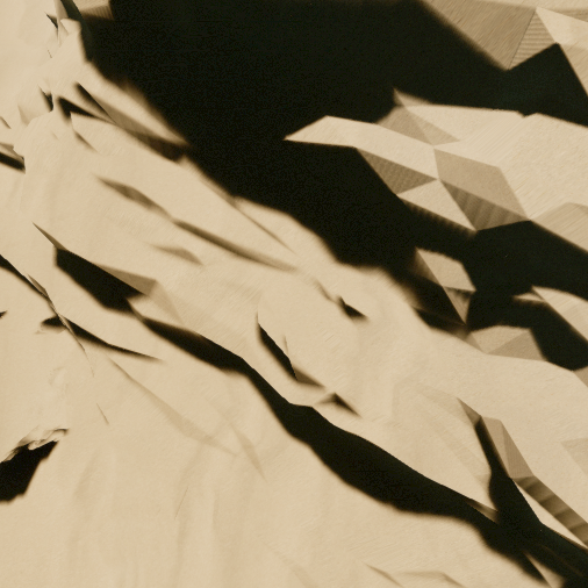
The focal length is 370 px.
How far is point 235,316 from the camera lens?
6609 millimetres

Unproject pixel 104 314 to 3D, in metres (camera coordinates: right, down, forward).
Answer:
(-3.74, 0.37, 7.71)

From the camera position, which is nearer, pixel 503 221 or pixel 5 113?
pixel 503 221

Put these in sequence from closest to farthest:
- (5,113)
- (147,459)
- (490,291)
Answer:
(490,291) → (147,459) → (5,113)

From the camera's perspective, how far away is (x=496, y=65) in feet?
12.2

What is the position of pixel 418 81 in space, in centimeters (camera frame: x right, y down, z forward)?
(143, -243, 400)

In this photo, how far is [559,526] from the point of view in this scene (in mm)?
4828

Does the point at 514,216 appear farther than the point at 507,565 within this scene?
No

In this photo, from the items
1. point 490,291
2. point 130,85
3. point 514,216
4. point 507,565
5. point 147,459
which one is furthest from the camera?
point 147,459

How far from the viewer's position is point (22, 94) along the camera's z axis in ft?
26.6

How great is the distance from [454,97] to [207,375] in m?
6.39

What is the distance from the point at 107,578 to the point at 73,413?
324 centimetres

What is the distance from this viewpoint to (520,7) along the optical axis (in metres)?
3.36

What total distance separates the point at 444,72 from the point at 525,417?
436cm

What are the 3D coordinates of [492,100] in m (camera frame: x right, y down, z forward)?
(2.31, -2.26, 4.03)

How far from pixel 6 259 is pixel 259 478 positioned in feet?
27.1

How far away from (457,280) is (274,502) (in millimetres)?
5859

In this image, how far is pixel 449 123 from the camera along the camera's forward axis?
13.5 ft

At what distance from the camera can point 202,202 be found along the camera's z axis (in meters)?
5.95

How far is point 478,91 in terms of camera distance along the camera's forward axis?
3998 millimetres

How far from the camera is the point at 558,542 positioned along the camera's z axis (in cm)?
536

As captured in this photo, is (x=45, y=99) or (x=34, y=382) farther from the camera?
(x=34, y=382)

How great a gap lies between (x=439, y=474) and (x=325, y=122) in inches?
202
